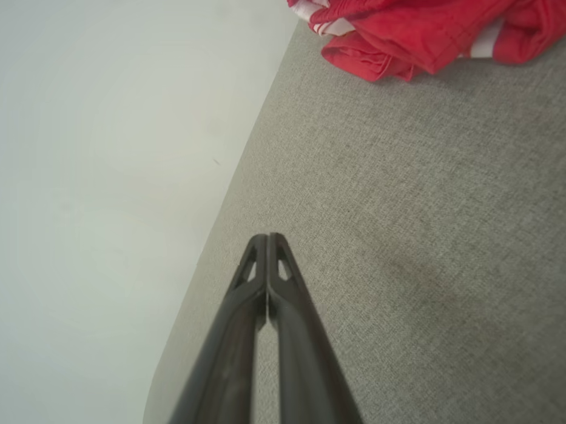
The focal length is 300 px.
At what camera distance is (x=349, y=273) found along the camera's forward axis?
6.97 inches

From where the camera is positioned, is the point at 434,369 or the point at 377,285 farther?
the point at 377,285

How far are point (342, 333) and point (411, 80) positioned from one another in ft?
0.492

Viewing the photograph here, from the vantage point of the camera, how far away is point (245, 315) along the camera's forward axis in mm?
70

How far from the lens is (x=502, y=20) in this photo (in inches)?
4.00

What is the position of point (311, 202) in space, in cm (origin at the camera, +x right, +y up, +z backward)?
(2.2, 0.7, -23.5)

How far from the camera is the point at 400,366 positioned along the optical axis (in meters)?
0.138

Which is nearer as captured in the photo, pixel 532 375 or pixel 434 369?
pixel 532 375

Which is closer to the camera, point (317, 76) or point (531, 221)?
point (531, 221)

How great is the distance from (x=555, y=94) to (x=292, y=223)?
180 mm

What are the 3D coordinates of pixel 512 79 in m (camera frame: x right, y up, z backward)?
(0.096, 0.056, -0.123)

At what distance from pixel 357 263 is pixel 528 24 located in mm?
127

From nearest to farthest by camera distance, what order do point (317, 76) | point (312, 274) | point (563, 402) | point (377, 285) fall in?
1. point (563, 402)
2. point (377, 285)
3. point (312, 274)
4. point (317, 76)

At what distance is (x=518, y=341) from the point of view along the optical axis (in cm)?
10.3

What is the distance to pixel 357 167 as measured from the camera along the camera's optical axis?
0.648 feet

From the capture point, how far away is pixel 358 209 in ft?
0.607

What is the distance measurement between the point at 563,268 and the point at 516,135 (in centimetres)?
5.3

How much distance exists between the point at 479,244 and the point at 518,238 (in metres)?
0.014

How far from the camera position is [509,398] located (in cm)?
10.1

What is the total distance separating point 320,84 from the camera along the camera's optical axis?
10.78 inches

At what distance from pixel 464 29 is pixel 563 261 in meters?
0.088

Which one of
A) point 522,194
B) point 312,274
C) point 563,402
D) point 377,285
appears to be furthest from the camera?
point 312,274

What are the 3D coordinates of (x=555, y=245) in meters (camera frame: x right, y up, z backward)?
(0.093, -0.012, -0.101)
